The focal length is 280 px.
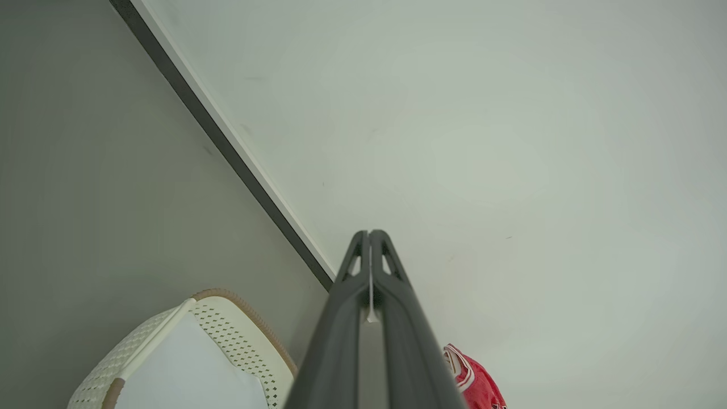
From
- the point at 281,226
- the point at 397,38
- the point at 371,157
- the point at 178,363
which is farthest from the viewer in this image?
the point at 281,226

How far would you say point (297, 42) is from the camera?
53.5cm

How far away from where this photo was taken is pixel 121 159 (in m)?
0.465

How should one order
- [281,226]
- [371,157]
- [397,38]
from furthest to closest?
[281,226] → [371,157] → [397,38]

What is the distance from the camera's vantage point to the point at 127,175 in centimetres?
46.7

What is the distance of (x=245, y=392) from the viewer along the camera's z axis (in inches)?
19.34

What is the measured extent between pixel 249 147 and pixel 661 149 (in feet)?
3.030

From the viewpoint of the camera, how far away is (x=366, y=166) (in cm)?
66.1

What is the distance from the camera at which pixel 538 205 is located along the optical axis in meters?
0.663

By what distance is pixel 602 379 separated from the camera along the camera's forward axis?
1.018 metres

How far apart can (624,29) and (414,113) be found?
39.5cm

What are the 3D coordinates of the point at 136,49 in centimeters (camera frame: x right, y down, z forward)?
(-46.9, -34.6, 54.3)

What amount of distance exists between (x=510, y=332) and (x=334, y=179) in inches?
30.70

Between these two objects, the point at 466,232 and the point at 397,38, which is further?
the point at 466,232

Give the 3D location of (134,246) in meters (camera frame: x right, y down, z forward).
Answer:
(-0.379, 0.048, 0.444)

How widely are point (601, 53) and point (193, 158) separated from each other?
33.01 inches

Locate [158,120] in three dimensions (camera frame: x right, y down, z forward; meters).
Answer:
(-0.419, -0.198, 0.551)

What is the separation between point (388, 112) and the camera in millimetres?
588

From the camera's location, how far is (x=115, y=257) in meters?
0.415

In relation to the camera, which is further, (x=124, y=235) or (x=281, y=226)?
(x=281, y=226)

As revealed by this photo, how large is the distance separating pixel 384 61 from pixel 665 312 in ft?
3.619

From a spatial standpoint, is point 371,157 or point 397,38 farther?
point 371,157

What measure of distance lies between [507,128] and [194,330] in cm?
69.9
